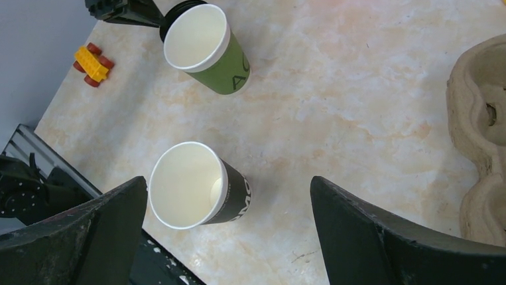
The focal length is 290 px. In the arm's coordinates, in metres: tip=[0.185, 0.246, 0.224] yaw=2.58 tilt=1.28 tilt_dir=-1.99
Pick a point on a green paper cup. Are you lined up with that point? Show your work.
Green paper cup: at (221, 70)
Spot straight below the gripper: (312, 223)
Gap right in the image ≈ -0.076 m
Gap up in the image ≈ 0.178 m
Image right, in the arm's axes = (cos(yaw), sin(yaw)) = (cos(2.58), sin(2.58)) = (-0.846, 0.533)
Image up, in the arm's axes = (-sin(yaw), cos(yaw)) = (-0.533, -0.846)
Move = gap right × image right + gap up × image up = -0.076 × (-0.846, 0.533) + 0.178 × (-0.533, -0.846) = (-0.031, -0.191) m
Goal = tip + move = (0.185, 0.246) + (-0.031, -0.191) = (0.154, 0.055) m
Distance to move = √((-0.031)² + (-0.191)²) = 0.193 m
Lined up (within 0.02 m)? 0.193 ≥ 0.02, so no
